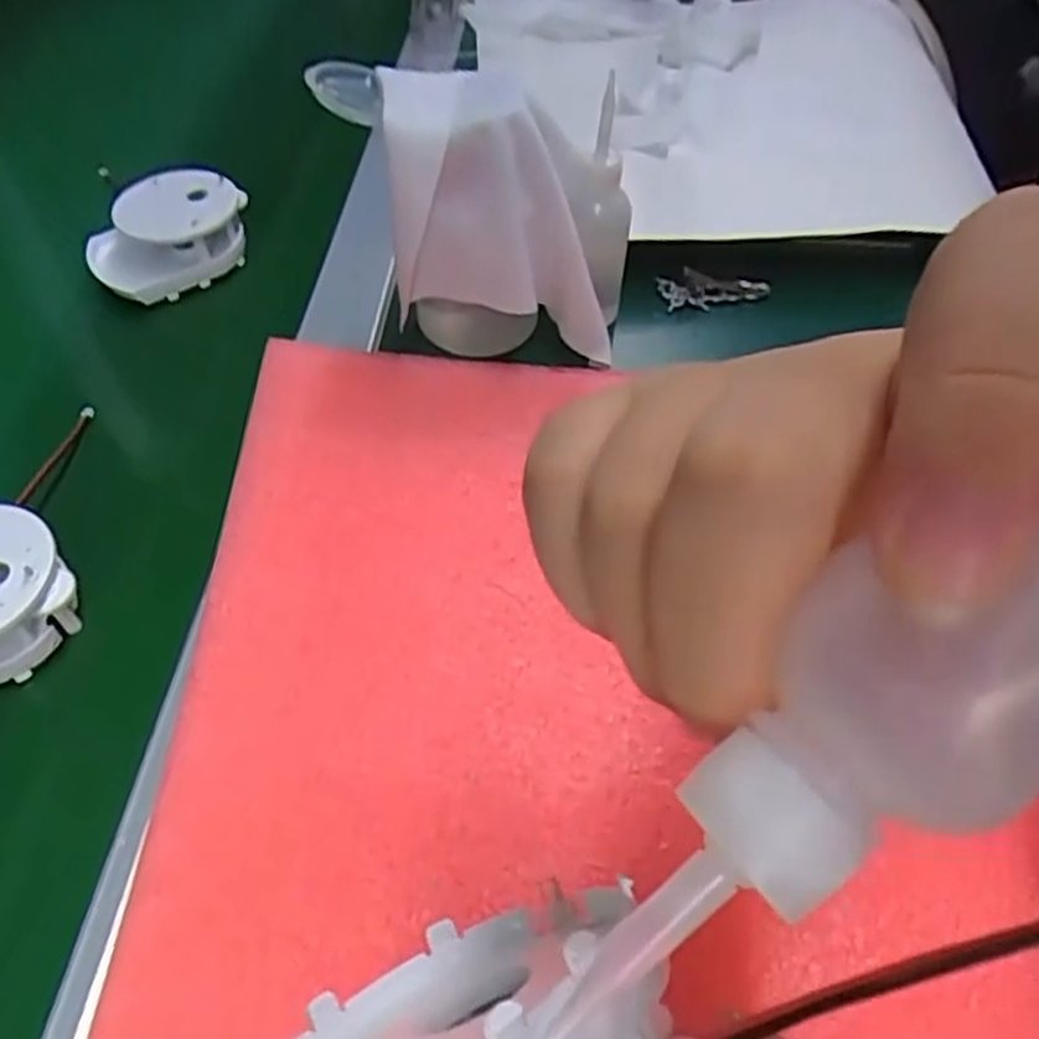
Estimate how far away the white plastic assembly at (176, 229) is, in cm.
46.5
